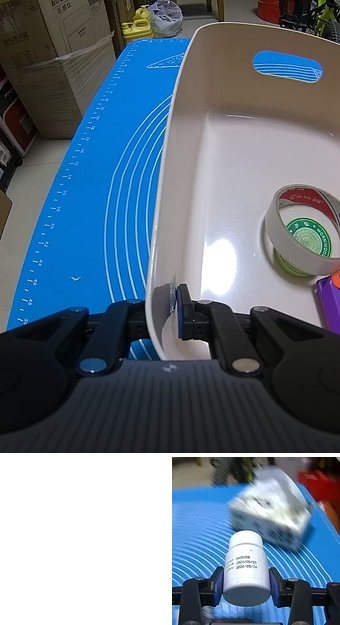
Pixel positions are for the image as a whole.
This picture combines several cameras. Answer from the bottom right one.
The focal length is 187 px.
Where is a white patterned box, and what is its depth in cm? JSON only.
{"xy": [270, 513], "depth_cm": 29.9}
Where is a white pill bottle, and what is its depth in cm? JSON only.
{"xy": [245, 568], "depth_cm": 12.3}
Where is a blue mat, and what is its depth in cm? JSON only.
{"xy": [188, 533], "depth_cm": 34.5}
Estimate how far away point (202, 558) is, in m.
0.296
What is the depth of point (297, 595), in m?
0.081
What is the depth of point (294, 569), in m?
0.278
